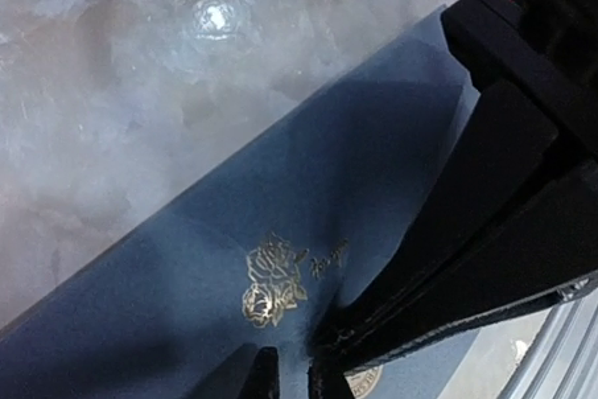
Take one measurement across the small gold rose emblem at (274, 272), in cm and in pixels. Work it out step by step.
Actual span ≈ 2.3 cm
Edge pixels: (273, 326), (276, 236)
Span in the image = √((276 − 273)² + (326 − 236)²) = 90 px
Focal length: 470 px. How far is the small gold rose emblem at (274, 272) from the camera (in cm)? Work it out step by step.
Depth = focal length × actual span ÷ span in the image = 470 × 2.3 ÷ 90 = 12.0 cm
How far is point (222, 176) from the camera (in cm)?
11.0
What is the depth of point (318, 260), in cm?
12.1
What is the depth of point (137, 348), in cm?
9.0
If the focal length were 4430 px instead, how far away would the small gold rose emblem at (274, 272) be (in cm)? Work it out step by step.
Depth = focal length × actual span ÷ span in the image = 4430 × 2.3 ÷ 90 = 113.2 cm
